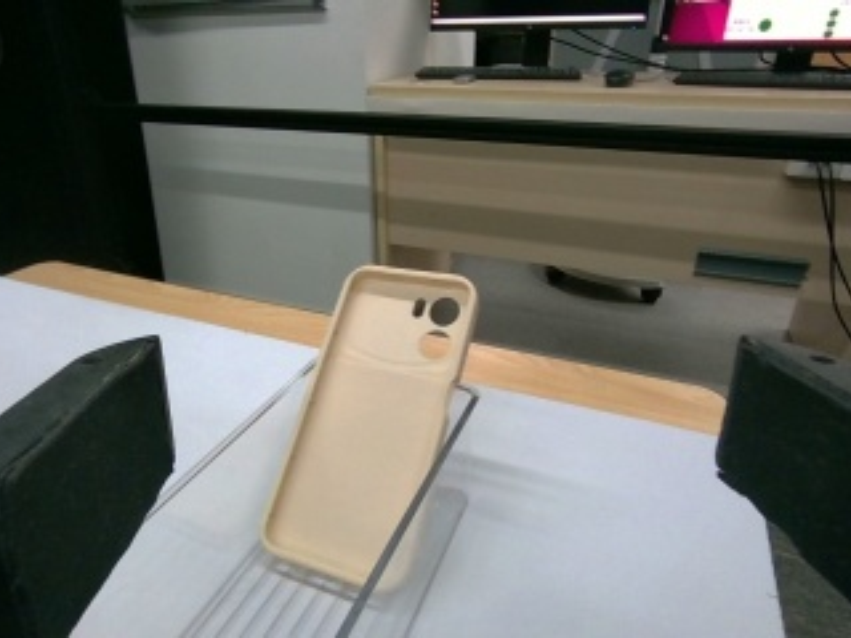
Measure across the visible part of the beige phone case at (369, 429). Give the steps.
Physical span ≈ 16.7 cm
Opposite edges: (322, 573), (422, 273)
Span in pixels = √((422 - 322)² + (573 - 273)²) = 316 px
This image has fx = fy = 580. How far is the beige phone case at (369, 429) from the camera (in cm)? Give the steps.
Distance = focal length × physical span / span in pixels = 580 × 16.7 / 316 = 30.7 cm
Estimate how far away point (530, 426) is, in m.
0.39
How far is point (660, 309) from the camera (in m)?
1.94
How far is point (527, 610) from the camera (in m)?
0.27
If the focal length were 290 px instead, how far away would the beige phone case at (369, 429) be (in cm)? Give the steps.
Distance = focal length × physical span / span in pixels = 290 × 16.7 / 316 = 15.3 cm
